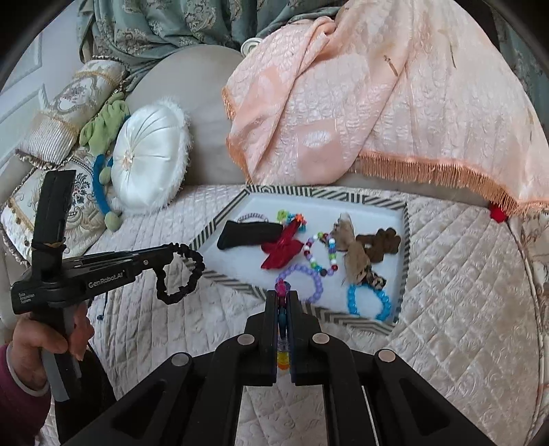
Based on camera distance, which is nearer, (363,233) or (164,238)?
(363,233)

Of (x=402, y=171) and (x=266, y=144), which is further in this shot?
(x=266, y=144)

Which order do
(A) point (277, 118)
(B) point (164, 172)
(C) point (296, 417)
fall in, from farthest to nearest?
(B) point (164, 172), (A) point (277, 118), (C) point (296, 417)

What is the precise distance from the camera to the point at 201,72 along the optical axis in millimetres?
433

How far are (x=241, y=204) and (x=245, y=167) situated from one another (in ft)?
0.468

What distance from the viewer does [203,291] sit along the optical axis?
0.315m

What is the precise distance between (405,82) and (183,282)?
57.4cm

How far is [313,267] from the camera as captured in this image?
0.986 feet

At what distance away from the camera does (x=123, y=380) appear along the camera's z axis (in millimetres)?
204

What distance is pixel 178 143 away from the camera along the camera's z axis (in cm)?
51.5

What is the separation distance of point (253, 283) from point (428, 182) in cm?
39.8

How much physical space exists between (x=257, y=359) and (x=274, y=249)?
0.821 feet

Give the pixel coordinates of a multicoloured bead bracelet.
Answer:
[282,291]

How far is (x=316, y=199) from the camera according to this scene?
1.331 ft

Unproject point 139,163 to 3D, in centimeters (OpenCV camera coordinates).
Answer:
(-41.9, -24.2, 51.8)

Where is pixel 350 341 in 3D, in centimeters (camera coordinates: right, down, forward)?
(8.6, 11.5, 21.5)

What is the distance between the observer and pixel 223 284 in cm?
31.5

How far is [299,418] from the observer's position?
0.159 metres
